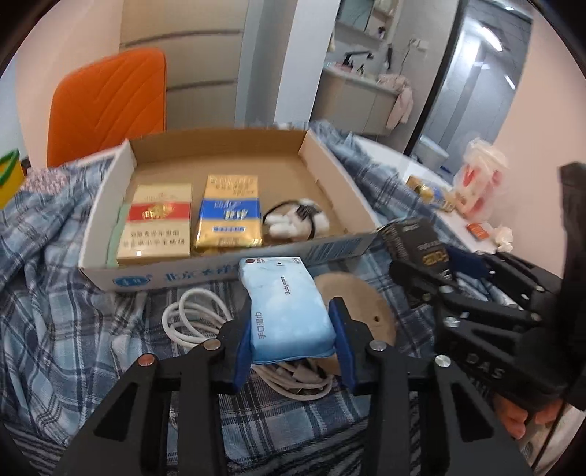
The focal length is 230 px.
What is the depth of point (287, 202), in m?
0.212
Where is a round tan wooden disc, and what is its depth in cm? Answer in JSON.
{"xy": [367, 306], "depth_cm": 15.2}
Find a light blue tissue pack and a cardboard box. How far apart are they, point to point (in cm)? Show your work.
Light blue tissue pack: pixel (292, 326), depth: about 9.5 cm
Cardboard box: pixel (292, 164), depth: about 28.1 cm
Difference across the image: about 14.0 cm
Depth difference = 28.1 - 9.5 = 18.6 cm
Distance = sqrt(difference across the image^2 + depth difference^2) = sqrt(14.0^2 + 18.6^2) = 23.3 cm
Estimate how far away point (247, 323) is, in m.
0.092
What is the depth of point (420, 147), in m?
1.838
